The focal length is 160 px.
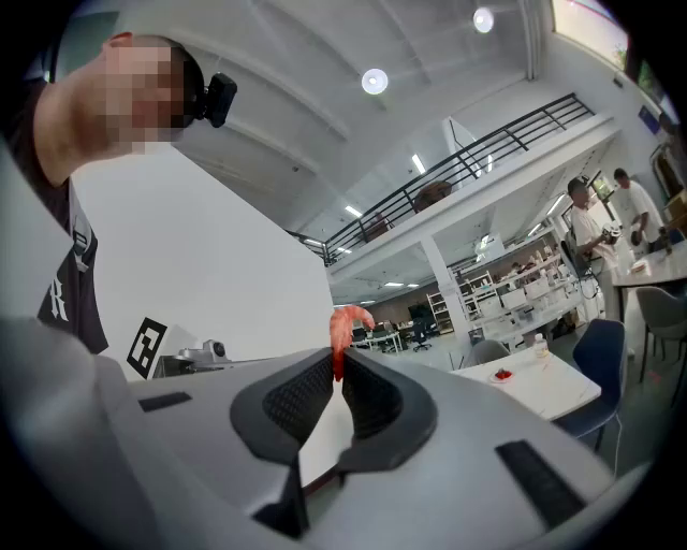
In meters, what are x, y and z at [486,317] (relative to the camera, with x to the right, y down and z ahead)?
(2.207, 0.692, 1.956)

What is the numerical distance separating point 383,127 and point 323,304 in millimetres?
4576

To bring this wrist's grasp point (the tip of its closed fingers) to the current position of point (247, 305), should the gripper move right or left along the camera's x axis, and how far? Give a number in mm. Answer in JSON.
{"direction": "left", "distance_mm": 606}

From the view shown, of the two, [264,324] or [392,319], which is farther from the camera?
[392,319]

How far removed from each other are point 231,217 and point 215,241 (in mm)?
288

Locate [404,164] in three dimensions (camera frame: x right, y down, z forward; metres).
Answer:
(2.022, -3.558, 4.599)

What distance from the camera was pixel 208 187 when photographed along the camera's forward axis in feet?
3.297

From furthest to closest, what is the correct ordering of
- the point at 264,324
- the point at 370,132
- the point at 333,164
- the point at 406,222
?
the point at 333,164
the point at 370,132
the point at 406,222
the point at 264,324

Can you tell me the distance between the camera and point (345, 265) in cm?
384.5

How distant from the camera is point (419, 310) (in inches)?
258.06

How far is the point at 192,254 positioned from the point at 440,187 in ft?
12.771

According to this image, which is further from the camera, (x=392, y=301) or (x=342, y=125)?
(x=392, y=301)

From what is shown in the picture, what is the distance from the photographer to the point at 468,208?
219.6 cm

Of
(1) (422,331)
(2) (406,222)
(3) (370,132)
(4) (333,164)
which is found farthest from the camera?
(1) (422,331)

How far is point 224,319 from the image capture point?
787mm

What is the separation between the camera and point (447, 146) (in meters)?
3.852

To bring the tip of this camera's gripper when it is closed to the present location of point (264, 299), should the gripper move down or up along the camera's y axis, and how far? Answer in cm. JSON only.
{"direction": "down", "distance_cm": 13.5}

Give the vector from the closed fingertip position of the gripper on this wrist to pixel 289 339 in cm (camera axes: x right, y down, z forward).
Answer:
(-37.9, 43.3, 97.7)

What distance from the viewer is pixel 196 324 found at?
649 millimetres

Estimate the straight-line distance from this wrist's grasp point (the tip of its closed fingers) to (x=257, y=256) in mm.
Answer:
1260

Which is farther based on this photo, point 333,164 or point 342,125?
point 333,164

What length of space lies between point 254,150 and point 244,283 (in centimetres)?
442.5

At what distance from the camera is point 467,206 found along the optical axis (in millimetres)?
2205

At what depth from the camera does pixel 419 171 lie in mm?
4821

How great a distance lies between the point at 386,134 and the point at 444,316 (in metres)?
6.930

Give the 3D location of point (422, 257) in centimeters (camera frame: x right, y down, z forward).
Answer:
(212.4, -40.5, 406.8)

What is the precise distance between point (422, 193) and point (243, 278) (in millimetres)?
3560
